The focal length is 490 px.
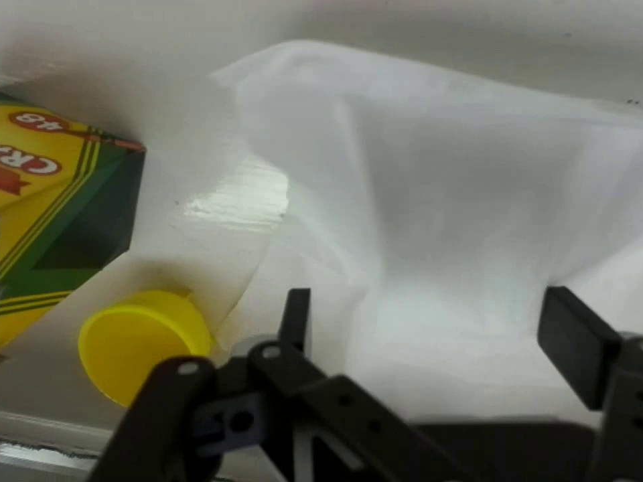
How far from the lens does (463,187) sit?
0.201m

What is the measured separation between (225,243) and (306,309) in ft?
0.333

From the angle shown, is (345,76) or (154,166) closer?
(345,76)

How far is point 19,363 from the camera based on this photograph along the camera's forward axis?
29.3cm

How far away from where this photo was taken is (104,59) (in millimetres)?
209

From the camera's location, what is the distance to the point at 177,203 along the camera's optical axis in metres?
0.231

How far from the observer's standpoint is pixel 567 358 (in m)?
0.143

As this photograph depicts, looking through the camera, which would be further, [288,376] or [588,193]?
[588,193]

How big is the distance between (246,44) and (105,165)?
0.073 metres

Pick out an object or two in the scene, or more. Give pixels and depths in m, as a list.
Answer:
- yellow cup (139, 335): 0.243 m
- crayon box (74, 207): 0.184 m
- tissue (461, 201): 0.203 m

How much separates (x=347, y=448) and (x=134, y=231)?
190mm

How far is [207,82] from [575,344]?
167 mm

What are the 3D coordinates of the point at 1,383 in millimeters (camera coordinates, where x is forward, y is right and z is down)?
(302, -193, 86)

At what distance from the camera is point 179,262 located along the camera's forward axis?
0.801ft

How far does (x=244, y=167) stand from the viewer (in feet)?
0.713

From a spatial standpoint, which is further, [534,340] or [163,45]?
[534,340]

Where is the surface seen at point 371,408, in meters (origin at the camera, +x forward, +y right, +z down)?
(0.090, 0.009, 0.031)

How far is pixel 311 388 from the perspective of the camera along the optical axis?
0.097 meters
